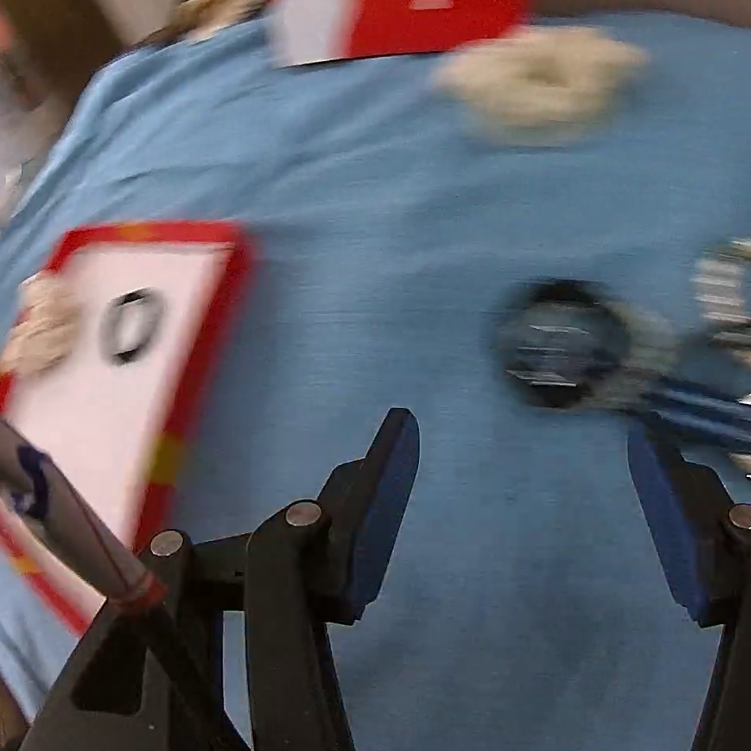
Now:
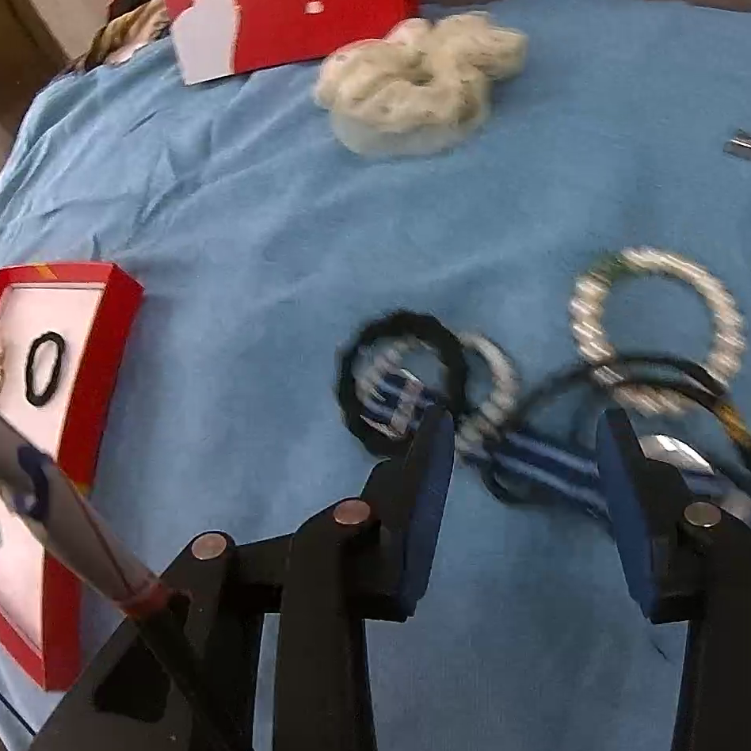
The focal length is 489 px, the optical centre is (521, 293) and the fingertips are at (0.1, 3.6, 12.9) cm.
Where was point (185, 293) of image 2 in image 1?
[305, 257]
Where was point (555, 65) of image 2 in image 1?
[662, 80]
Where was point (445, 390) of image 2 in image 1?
[600, 346]
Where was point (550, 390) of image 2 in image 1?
[687, 347]
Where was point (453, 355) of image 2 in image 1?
[607, 316]
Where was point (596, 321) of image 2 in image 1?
[717, 294]
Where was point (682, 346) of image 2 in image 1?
out of view
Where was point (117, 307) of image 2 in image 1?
[225, 268]
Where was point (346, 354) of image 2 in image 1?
[499, 315]
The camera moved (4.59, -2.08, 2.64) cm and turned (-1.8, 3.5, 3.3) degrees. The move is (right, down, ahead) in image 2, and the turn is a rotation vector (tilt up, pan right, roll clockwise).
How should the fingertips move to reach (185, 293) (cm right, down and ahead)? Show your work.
Match in image 1: (305, 257)
Lens distortion: too large to triangulate
Estimated depth ≈ 21.9 cm
Right of the camera ≈ -18.2 cm
Down from the camera ≈ 0.0 cm
Offset = (right, down, depth) − fingertips = (-18.2, 0.0, 21.9) − (0.1, 3.6, 12.9) = (-18.3, -3.6, 9.0) cm
Between the fingers? no
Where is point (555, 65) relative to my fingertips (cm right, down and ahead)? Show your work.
Match in image 1: (662, 80)
Lens distortion: too large to triangulate
Estimated depth ≈ 27.1 cm
Right of the camera ≈ 2.0 cm
Down from the camera ≈ -13.7 cm
Offset = (right, down, depth) − fingertips = (2.0, -13.7, 27.1) − (0.1, 3.6, 12.9) = (1.9, -17.3, 14.2) cm
Between the fingers? no
